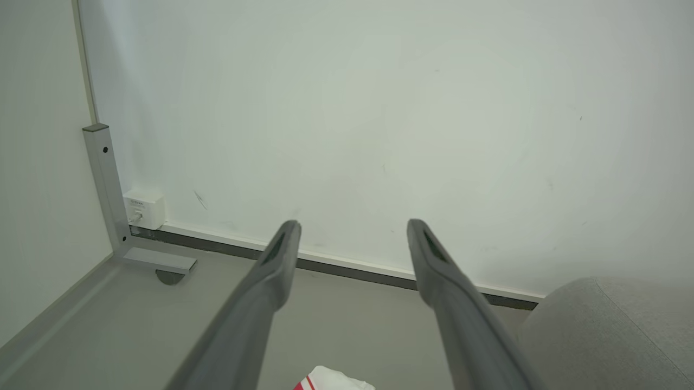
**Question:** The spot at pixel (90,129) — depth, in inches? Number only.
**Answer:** 18.5

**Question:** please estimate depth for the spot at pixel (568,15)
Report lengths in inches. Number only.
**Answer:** 19.4

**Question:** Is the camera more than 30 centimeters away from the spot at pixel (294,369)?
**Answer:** Yes.

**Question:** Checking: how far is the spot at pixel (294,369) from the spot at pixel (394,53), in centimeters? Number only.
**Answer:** 70.7

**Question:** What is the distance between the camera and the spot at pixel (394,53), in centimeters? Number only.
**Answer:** 54.0

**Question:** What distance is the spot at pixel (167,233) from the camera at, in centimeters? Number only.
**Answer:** 75.6

